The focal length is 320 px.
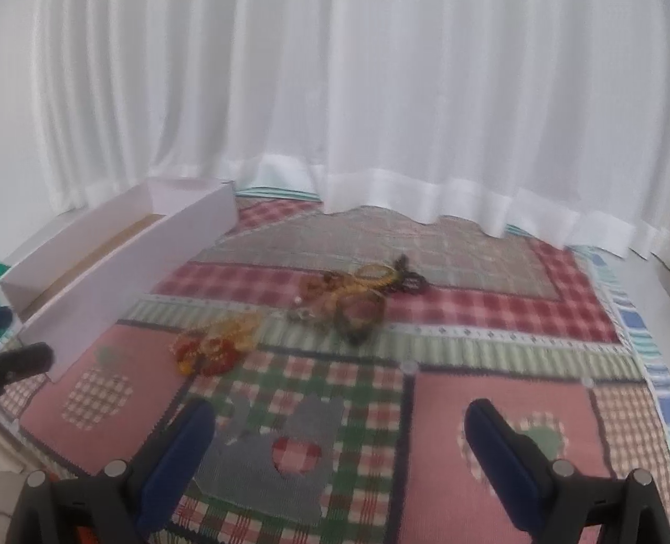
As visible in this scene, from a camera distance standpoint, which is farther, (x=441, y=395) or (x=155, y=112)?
(x=155, y=112)

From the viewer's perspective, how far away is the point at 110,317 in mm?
401

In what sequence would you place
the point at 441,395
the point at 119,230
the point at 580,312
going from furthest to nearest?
1. the point at 119,230
2. the point at 580,312
3. the point at 441,395

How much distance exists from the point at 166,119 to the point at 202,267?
0.48 m

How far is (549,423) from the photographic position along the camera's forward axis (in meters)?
0.26

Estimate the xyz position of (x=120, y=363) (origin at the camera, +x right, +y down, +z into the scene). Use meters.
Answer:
(-0.283, 0.113, 0.344)

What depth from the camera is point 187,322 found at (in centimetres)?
41.0

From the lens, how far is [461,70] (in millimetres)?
483

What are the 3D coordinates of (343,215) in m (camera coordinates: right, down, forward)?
(0.018, -0.119, 0.670)

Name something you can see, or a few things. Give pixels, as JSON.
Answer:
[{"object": "brown floor", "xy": [95, 259]}]

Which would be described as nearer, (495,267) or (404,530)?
(404,530)

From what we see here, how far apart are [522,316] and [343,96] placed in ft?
1.60

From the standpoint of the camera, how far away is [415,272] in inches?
18.66

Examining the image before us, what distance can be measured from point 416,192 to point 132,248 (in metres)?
0.52

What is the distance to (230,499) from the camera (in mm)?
216

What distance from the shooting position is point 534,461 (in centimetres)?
6.4

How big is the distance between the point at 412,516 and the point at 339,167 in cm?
58.9

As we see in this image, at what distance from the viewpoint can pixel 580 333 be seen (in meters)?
0.37
